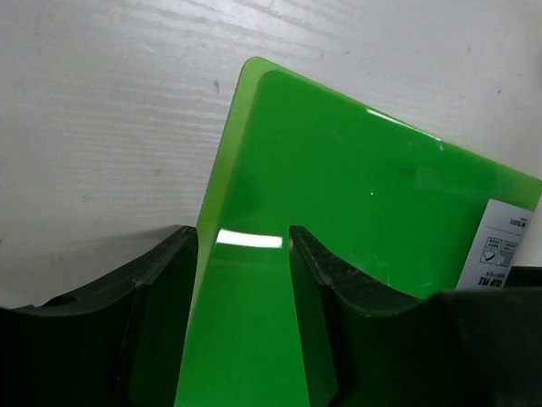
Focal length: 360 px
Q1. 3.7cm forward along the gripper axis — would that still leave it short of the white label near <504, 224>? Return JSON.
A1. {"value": true}

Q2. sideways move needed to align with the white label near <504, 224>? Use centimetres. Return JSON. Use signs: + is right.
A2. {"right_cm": 19}

